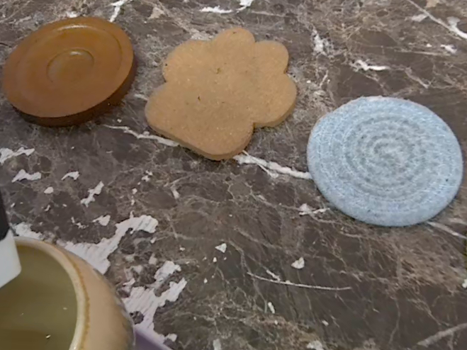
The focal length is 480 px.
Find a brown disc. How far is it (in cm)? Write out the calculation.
Position in the image: (69, 67)
Endpoints: (4, 93), (133, 50)
Size in the image = √((133 - 4)² + (93 - 50)²) = 136 px
True size ≈ 10.8 cm
Depth = focal length × true size / size in the image = 480 × 10.8 / 136 = 38.1 cm
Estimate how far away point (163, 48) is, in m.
0.420
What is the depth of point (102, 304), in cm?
21.7
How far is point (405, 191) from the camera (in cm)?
32.6
